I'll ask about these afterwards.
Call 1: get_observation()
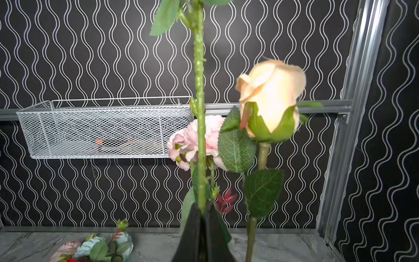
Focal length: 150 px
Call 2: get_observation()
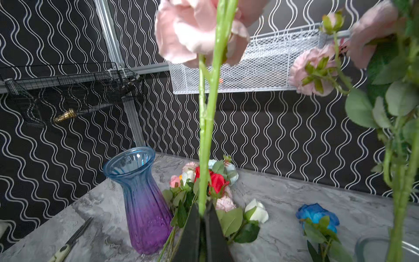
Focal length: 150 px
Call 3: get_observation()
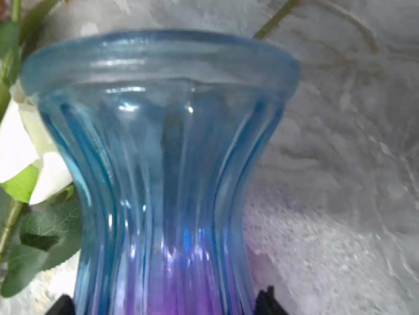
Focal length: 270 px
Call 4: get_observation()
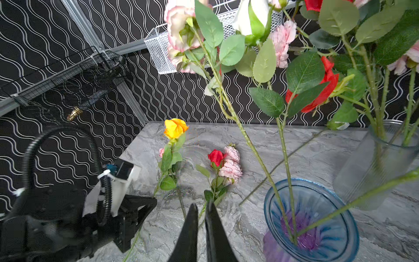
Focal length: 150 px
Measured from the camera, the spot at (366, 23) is 0.182 meters away.
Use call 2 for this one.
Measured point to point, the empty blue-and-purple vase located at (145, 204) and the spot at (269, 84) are 0.374 meters apart.
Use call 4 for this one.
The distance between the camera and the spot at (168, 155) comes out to 0.426 meters.
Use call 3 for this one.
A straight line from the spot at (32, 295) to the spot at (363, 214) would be 0.204 meters long.
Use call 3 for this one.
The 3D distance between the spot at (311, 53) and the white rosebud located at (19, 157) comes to 0.158 meters.
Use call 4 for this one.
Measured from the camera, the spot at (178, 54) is 0.300 meters away.
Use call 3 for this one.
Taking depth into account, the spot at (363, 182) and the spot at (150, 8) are 0.149 meters apart.
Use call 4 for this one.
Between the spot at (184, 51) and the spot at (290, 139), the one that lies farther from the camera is the spot at (290, 139).
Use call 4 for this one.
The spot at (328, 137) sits 0.503 meters from the camera.
